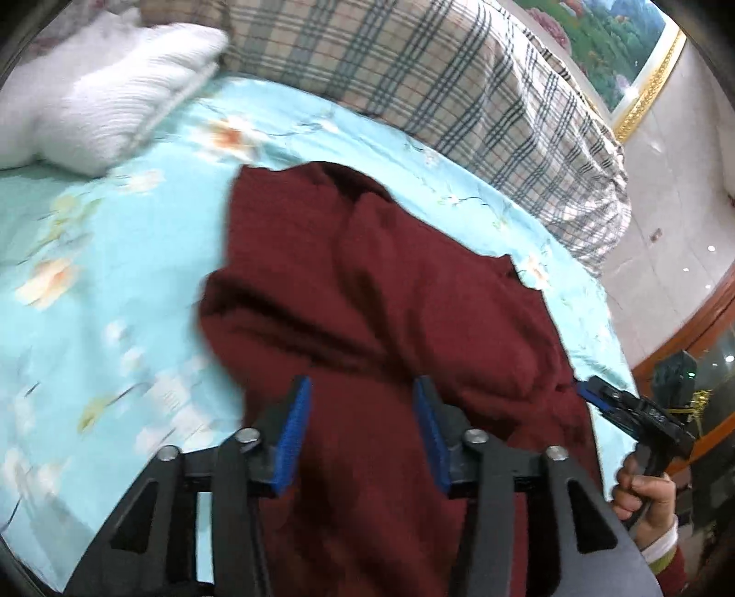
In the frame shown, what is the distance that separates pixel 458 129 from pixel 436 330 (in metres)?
0.433

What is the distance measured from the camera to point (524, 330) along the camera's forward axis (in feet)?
0.894

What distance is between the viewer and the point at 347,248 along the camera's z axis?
24.2 cm

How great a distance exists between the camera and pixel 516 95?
36.0 centimetres

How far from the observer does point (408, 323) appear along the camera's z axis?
8.13 inches

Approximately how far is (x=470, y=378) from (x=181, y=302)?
0.206 metres

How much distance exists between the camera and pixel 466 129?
16.82 inches

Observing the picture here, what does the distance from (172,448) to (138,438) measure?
66mm

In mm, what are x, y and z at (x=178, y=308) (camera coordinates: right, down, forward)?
(-113, 1, 150)

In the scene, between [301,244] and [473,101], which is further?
[473,101]

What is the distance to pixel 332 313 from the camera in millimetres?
189

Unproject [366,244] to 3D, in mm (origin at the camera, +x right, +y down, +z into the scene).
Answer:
(5, -55, 245)

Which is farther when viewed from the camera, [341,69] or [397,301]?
[341,69]

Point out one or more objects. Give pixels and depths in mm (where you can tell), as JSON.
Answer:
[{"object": "white folded cloth", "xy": [106, 106]}, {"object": "dark red knitted garment", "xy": [377, 294], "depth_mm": 205}, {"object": "plaid quilt", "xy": [437, 77], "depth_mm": 348}, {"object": "light blue flowered bedsheet", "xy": [115, 239]}]

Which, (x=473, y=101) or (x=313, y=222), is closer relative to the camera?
(x=313, y=222)

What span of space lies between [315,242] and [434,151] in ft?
1.193

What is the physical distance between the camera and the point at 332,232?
25.5 centimetres

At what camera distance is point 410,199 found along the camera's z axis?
1.241ft
